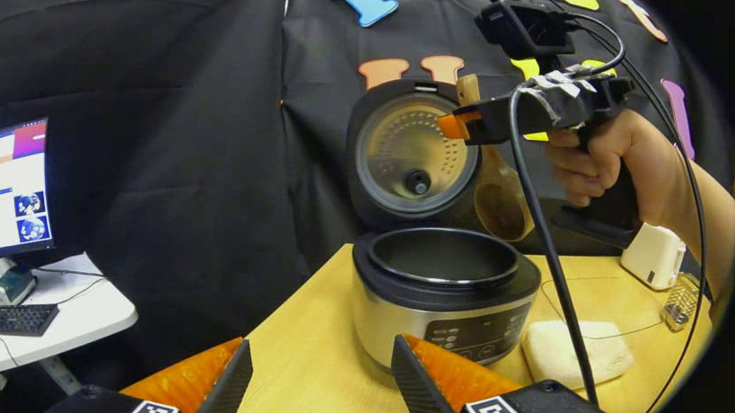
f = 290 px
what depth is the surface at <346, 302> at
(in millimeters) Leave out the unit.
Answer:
498
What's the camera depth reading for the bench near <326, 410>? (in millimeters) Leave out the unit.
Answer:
230
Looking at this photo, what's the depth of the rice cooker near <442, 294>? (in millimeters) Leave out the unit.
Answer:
252
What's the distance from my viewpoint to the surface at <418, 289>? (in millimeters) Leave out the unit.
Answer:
262
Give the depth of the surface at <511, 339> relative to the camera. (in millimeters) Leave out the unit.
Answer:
258
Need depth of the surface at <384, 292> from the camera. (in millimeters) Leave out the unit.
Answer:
265
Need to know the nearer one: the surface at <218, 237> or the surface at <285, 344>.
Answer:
surface at <285, 344>
